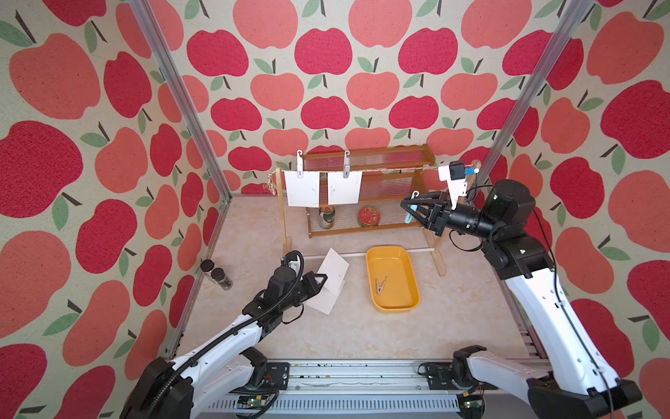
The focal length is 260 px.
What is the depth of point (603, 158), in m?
0.64
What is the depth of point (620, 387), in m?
0.37
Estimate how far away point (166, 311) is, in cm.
82.8
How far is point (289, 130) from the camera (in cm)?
101.5
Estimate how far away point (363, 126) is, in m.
1.01
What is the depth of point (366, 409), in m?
0.71
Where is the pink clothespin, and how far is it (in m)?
(379, 288), 0.915 m
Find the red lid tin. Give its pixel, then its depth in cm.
(368, 216), 110.2 cm
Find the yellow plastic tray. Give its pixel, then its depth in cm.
(393, 283), 93.3 cm
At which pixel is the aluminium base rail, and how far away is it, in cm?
(315, 385), 74.2 cm
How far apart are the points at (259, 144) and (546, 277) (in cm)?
101.1
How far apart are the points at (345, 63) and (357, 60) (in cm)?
3.8
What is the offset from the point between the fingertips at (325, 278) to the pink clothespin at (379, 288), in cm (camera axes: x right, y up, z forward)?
18.8, -6.0, 9.1
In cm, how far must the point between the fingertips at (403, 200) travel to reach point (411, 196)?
2.1
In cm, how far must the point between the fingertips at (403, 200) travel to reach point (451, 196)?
10.6
